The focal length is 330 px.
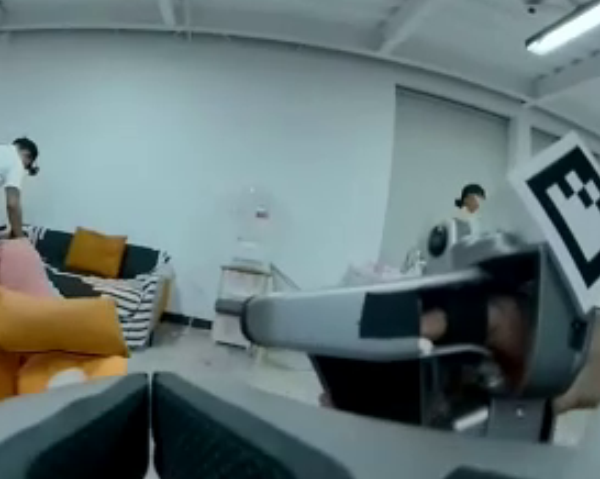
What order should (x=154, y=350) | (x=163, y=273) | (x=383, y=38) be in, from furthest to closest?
(x=383, y=38)
(x=163, y=273)
(x=154, y=350)

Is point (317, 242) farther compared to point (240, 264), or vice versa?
point (317, 242)

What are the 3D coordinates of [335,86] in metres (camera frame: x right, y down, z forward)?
(0.385, -1.358, 2.999)

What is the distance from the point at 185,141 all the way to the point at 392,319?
286.5 cm

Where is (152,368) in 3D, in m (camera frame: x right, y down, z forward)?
(-0.871, 0.852, 1.910)

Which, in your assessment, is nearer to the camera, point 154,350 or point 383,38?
point 154,350

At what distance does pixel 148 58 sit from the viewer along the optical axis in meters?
2.541

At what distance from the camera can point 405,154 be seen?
10.735 feet

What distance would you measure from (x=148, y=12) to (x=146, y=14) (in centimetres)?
2.9

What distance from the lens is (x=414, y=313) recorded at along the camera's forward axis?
144mm

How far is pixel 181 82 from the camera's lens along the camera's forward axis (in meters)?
2.639

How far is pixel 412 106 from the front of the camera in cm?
329.1

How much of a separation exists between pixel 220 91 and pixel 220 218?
1144 mm

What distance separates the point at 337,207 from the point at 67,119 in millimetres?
2612

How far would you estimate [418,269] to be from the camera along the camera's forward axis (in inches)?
125.60

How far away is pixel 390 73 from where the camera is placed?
3.143 meters

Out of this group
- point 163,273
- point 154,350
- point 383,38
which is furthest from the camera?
point 383,38

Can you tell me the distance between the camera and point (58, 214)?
95.05 inches

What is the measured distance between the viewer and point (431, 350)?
0.147m

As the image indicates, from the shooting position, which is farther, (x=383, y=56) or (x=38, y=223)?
(x=383, y=56)

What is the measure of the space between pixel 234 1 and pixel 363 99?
1.446 metres

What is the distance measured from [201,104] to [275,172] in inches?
35.21

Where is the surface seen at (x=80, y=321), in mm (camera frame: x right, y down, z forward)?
(-512, 219, 672)
